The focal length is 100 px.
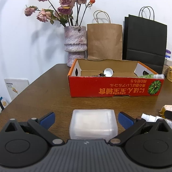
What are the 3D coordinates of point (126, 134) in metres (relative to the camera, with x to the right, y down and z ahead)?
(0.032, 0.038, 0.066)

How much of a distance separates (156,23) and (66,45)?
53.2 cm

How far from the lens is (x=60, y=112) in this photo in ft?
0.80

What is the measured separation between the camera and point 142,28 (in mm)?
399

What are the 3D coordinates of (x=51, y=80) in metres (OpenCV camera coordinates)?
(-0.153, -0.025, 0.422)

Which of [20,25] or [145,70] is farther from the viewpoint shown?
[20,25]

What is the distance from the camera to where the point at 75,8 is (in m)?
0.49

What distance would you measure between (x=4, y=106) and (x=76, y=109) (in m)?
1.30

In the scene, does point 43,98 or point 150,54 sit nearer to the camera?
point 43,98

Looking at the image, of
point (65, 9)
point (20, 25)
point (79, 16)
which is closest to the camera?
point (65, 9)

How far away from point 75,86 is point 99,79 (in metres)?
0.07

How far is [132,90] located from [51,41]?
24.08 inches

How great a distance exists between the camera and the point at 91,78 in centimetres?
26.8

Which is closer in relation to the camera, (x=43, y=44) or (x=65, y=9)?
(x=65, y=9)

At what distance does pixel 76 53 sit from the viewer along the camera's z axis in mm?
527

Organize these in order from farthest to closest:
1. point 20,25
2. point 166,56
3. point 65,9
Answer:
point 20,25, point 166,56, point 65,9

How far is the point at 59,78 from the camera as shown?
437mm

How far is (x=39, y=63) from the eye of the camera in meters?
0.72

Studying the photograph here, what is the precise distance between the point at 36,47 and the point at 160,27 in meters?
0.86

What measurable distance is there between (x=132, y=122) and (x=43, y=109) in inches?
9.18

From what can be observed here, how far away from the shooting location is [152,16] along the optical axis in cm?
41.5

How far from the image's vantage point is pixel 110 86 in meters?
0.28

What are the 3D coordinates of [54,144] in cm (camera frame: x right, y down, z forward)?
(-2.1, 3.8, 5.4)
